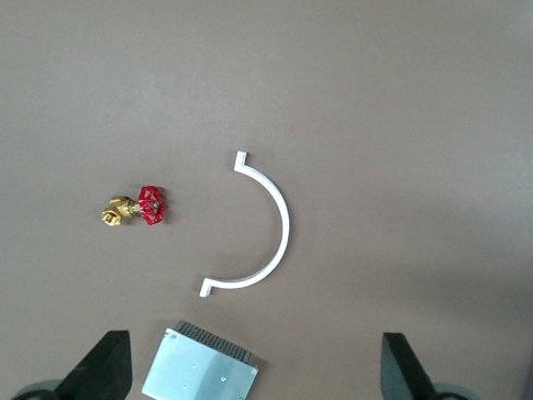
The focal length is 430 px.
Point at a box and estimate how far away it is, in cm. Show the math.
Location: (199, 377)
Endpoints: (156, 353), (247, 396)
Span in the image = √((247 - 156)² + (396 - 353)²) = 101 px
Real span ≈ 13.1 cm
Distance from the camera = focal length × real span / span in the image = 430 × 13.1 / 101 = 55.8 cm
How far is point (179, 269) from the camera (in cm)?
58.1
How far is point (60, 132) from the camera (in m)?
0.575
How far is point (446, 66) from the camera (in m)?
0.534
